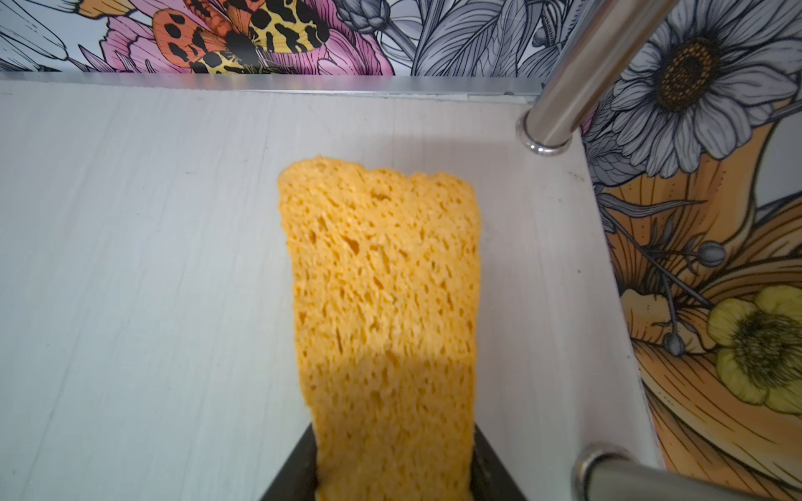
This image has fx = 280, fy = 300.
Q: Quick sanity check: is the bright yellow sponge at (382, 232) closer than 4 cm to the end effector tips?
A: nope
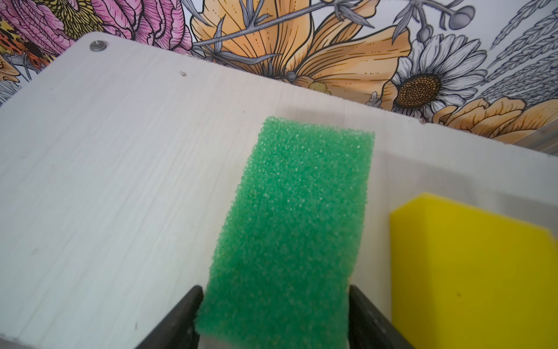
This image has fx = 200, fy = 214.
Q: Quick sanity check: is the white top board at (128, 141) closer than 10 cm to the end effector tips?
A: nope
